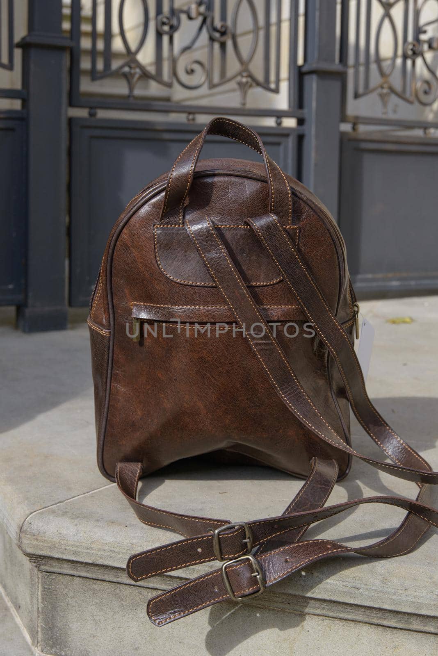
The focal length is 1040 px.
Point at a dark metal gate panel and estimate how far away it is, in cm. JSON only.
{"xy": [127, 173], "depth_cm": 226.1}
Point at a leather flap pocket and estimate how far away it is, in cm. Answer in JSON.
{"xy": [236, 245], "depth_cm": 113.8}
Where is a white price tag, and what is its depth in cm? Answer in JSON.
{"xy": [365, 346], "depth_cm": 128.4}
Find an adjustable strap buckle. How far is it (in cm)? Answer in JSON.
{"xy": [254, 574], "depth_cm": 102.2}
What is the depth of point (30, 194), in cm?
211.6
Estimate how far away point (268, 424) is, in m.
1.155
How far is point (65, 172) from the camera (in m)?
2.147
